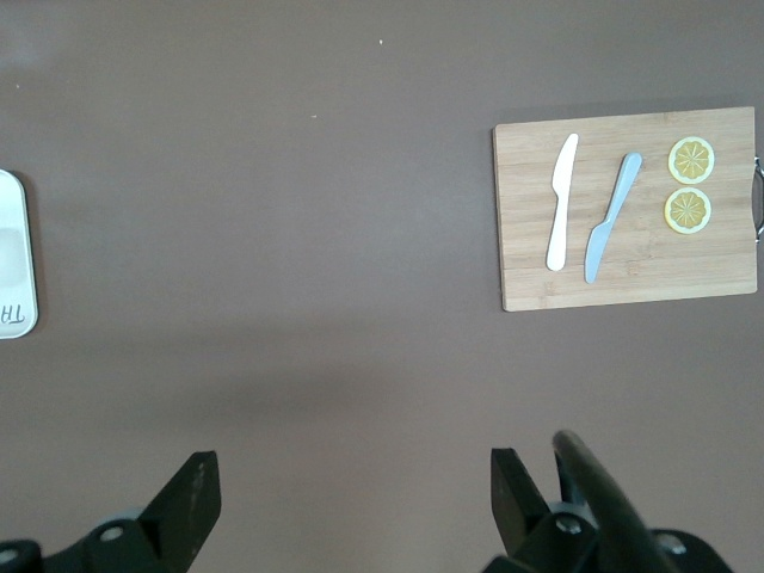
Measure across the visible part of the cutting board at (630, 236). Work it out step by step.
True size ≈ 23.9 cm
Opposite edges: (622, 116), (635, 302)
Apparent size = √((635 - 622)² + (302 - 116)²) = 186 px
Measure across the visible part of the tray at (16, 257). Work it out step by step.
True size ≈ 20.6 cm
Opposite edges: (19, 179), (19, 337)
Apparent size = 337 - 179 = 158 px
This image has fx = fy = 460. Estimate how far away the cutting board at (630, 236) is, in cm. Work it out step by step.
Distance = focal length · true size / apparent size = 460 · 23.9 / 186 = 59.1 cm
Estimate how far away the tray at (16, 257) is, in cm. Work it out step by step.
Distance = focal length · true size / apparent size = 460 · 20.6 / 158 = 60.0 cm
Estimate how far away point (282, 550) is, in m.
0.631
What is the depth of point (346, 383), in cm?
61.5
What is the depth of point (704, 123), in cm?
58.4
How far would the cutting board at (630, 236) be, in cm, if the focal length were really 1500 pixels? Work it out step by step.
Distance = focal length · true size / apparent size = 1500 · 23.9 / 186 = 192.7 cm
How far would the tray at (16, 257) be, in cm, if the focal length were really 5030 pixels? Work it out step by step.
Distance = focal length · true size / apparent size = 5030 · 20.6 / 158 = 655.8 cm
